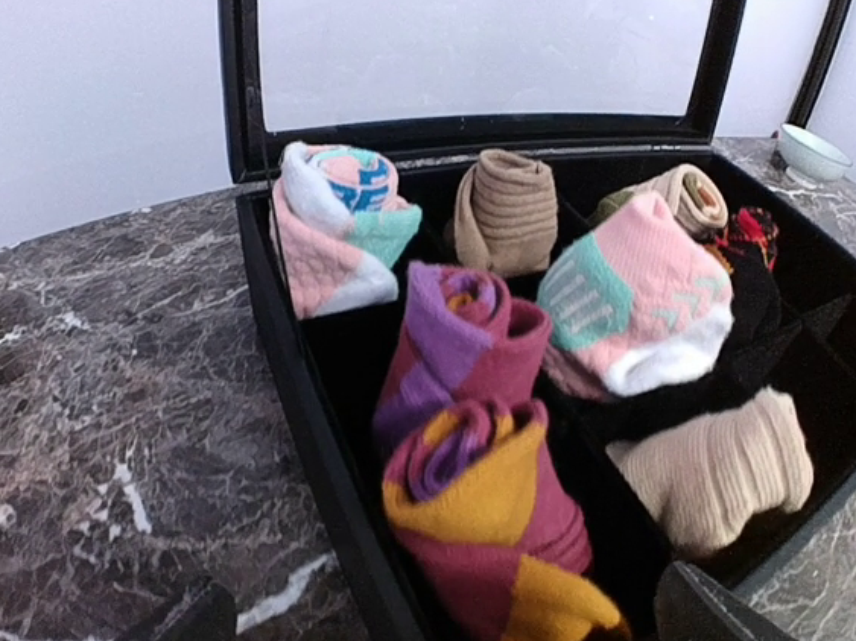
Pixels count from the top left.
[request] Depth to the sock seen at (716, 470), please. [inches] Leave out the unit.
[reply] 5.8
[request] Relative to the gripper, is the sock seen at (716, 470) on the left? Reply YES or NO.
[reply] NO.
